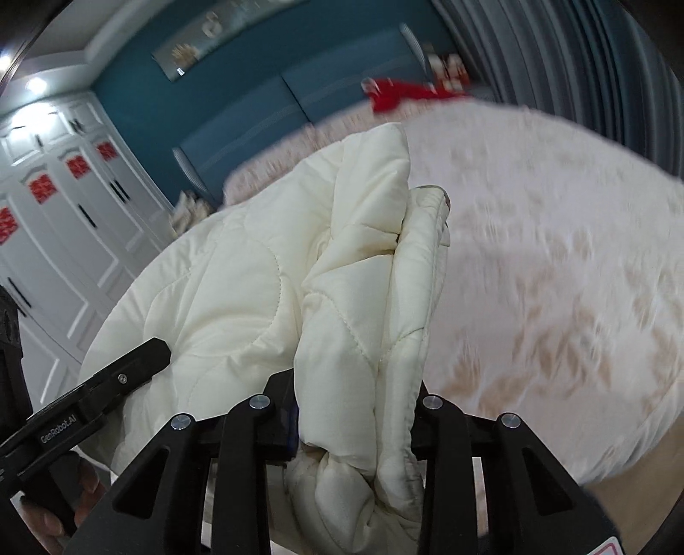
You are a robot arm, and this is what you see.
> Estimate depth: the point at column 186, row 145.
1.500 meters
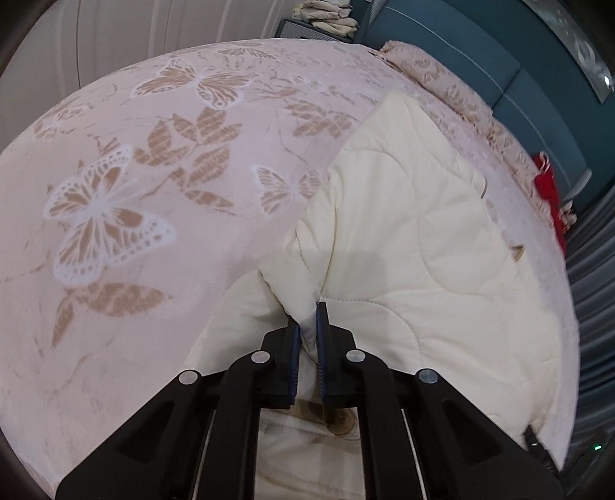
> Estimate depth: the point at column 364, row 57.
0.663 meters
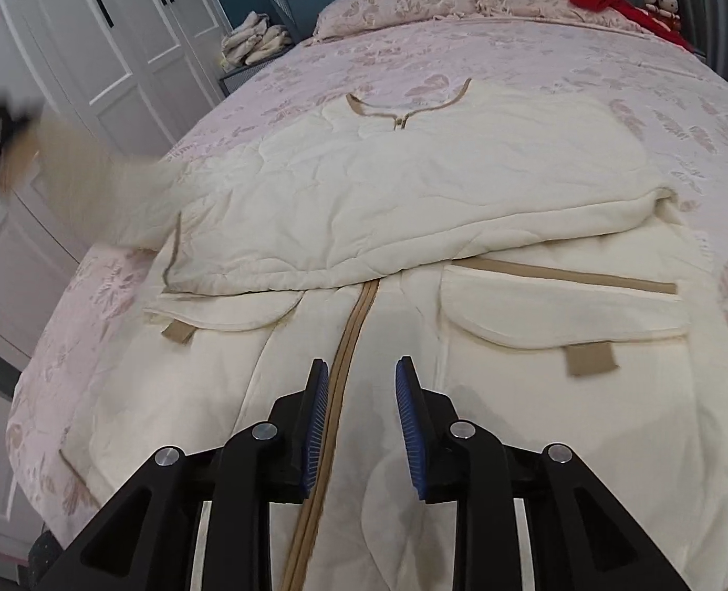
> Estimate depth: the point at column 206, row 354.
0.213 meters
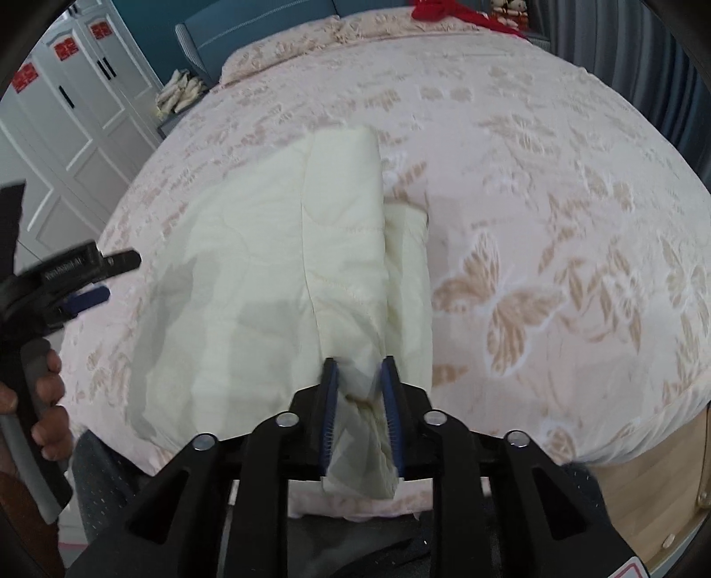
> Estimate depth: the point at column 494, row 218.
0.253 meters
